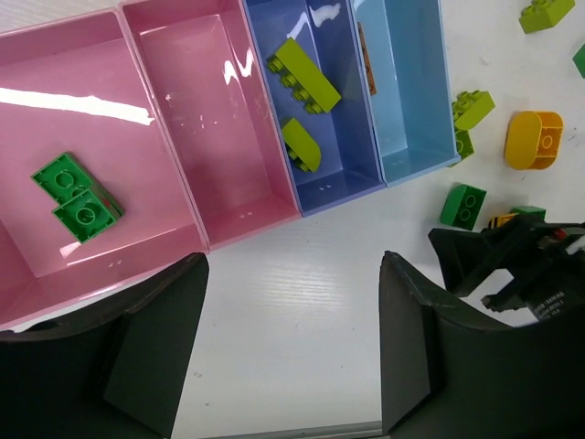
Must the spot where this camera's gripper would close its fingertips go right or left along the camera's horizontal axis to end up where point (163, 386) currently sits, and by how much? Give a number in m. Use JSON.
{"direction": "left", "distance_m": 0.033}

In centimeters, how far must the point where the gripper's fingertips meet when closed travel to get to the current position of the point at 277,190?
17.6

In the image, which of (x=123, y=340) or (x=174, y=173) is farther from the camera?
(x=174, y=173)

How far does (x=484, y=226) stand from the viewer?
1.422 ft

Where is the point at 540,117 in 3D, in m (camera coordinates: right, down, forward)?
(0.258, -0.110, 0.369)

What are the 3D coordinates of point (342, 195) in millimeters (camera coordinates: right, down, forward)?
(40, -22, 293)

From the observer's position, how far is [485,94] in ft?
1.143

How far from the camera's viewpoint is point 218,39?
0.954 ft

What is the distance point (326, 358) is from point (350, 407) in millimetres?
89

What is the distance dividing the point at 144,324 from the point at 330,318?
32.7 centimetres

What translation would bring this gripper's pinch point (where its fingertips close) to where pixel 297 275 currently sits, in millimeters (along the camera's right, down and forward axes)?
(11, 38, 226)

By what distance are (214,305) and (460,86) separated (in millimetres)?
338

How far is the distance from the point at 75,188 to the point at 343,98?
0.228 m

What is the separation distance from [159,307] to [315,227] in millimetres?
269

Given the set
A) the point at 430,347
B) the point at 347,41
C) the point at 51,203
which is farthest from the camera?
the point at 51,203

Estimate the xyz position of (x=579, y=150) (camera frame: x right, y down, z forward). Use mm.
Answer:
(360, -91, 446)

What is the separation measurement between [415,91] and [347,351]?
0.962ft

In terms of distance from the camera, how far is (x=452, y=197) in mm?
396

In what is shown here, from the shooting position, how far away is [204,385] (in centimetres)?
37.8

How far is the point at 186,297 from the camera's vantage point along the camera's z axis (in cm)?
12.6

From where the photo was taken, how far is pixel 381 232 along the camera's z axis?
15.42 inches

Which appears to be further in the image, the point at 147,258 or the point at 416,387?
the point at 147,258

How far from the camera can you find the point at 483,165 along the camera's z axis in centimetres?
40.8

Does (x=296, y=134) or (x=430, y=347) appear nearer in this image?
(x=430, y=347)

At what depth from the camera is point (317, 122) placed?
334 mm

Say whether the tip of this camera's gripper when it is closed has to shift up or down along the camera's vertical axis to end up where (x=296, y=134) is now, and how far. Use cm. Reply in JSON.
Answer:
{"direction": "up", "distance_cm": 9.0}

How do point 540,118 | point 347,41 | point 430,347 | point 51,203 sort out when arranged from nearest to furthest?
point 430,347 < point 347,41 < point 51,203 < point 540,118
